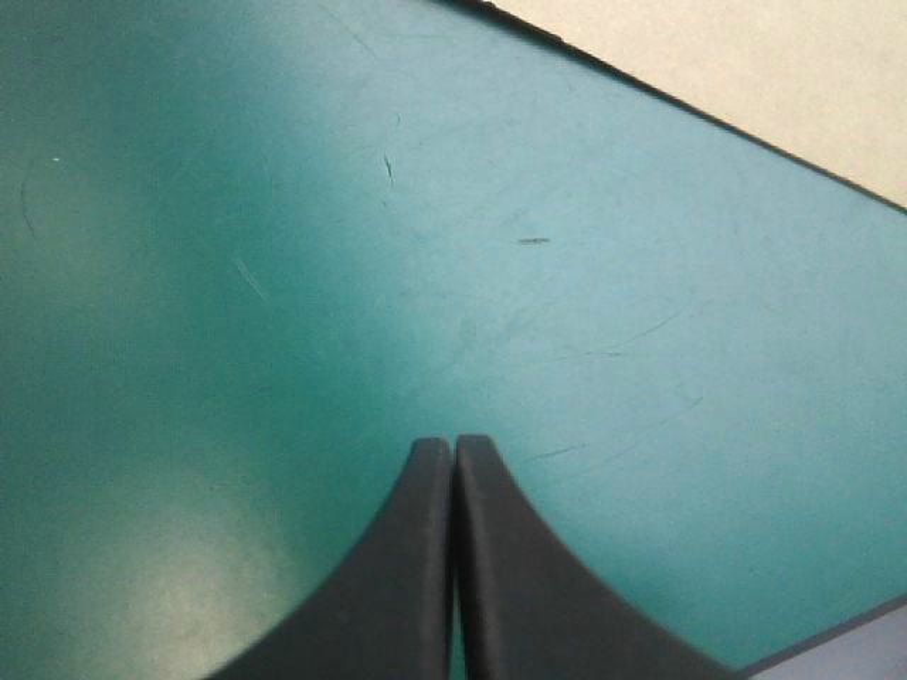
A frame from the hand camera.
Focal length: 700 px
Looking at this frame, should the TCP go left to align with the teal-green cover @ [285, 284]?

Yes

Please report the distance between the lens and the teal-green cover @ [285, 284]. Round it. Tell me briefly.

The estimated depth of the teal-green cover @ [285, 284] from the camera is 22 cm.

